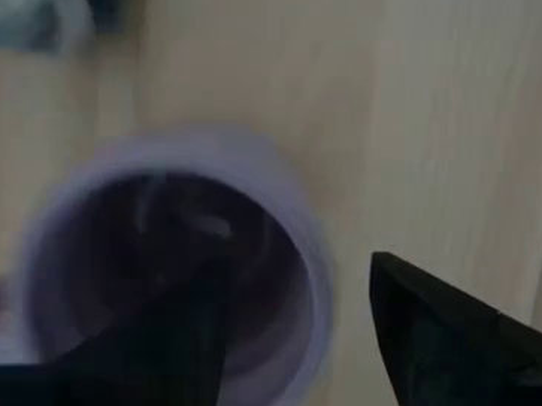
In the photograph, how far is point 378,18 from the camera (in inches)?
8.17

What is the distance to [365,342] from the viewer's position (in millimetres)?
228

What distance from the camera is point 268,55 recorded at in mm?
210

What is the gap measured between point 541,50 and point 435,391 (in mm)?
190

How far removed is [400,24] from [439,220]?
89 mm

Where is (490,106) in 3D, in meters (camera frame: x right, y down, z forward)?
(0.098, -0.043, 0.215)

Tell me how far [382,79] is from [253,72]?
2.25 inches

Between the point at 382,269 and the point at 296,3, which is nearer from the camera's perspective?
the point at 382,269

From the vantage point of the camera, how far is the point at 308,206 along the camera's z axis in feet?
0.72

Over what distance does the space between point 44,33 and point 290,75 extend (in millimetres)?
99

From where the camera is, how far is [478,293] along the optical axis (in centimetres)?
22.9

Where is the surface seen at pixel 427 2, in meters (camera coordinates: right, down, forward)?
(0.068, -0.087, 0.207)

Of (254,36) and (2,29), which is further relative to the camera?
(254,36)

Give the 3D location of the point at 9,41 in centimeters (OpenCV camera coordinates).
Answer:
(-8.5, -5.3, 15.5)

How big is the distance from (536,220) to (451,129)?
60 millimetres

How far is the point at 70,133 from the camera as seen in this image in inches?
9.33

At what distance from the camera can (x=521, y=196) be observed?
0.22 metres

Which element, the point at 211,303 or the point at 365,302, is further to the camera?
the point at 365,302

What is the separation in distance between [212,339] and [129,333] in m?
0.02

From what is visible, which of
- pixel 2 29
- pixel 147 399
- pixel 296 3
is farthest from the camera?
pixel 296 3

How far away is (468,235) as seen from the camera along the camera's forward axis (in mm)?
224

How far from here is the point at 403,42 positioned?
0.687 feet

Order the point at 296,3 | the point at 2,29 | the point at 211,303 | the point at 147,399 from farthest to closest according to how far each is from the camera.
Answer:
the point at 296,3, the point at 2,29, the point at 211,303, the point at 147,399
